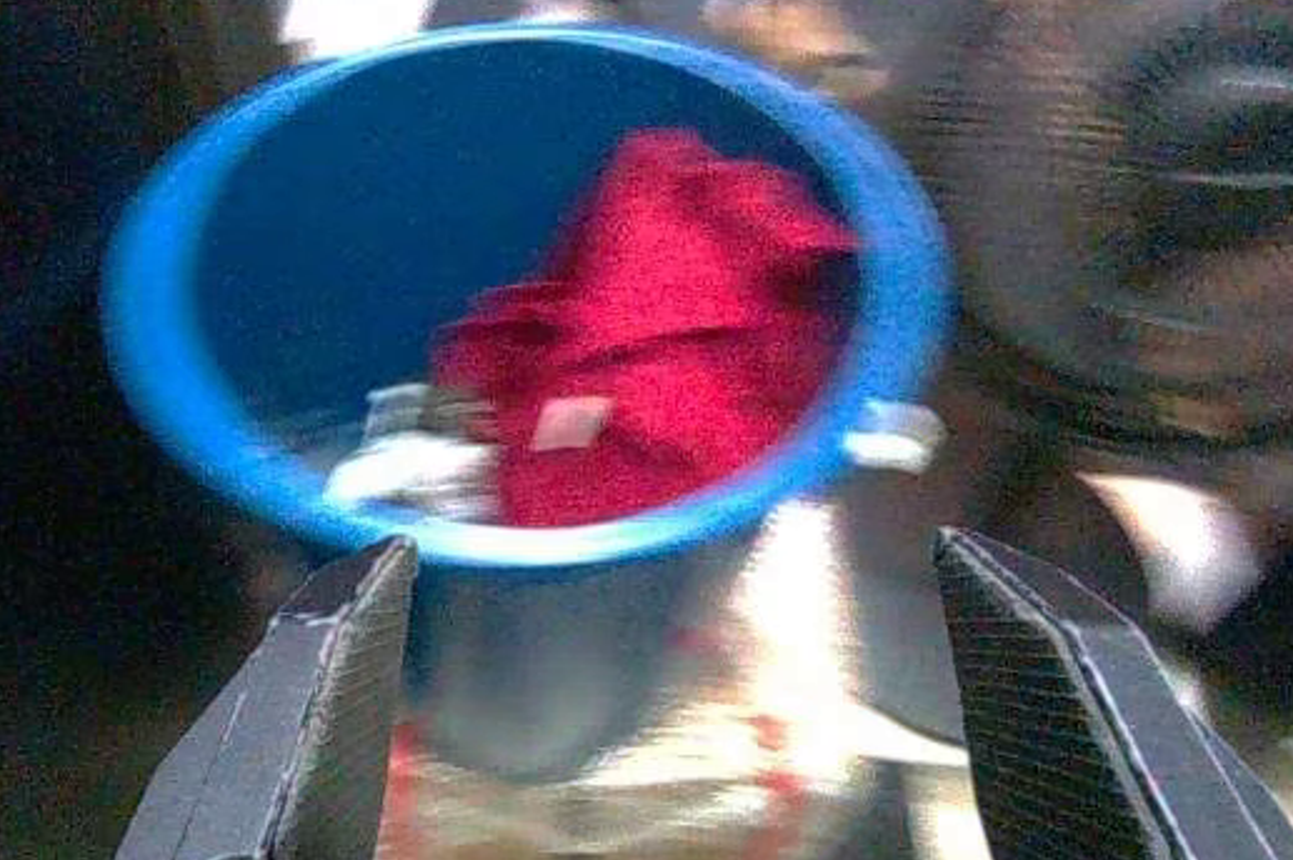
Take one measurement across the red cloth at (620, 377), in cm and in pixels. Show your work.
Actual size ~ 20.2 cm
Edges: (502, 506), (798, 185)
Apparent size = sqrt((798 - 502)**2 + (506 - 185)**2) = 437 px
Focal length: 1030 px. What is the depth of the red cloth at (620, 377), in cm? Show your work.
Distance = focal length * actual size / apparent size = 1030 * 20.2 / 437 = 47.6 cm
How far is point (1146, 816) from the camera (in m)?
0.071
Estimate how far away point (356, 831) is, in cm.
8.8
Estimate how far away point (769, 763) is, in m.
0.598
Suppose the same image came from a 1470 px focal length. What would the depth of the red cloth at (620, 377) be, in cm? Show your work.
Distance = focal length * actual size / apparent size = 1470 * 20.2 / 437 = 67.9 cm
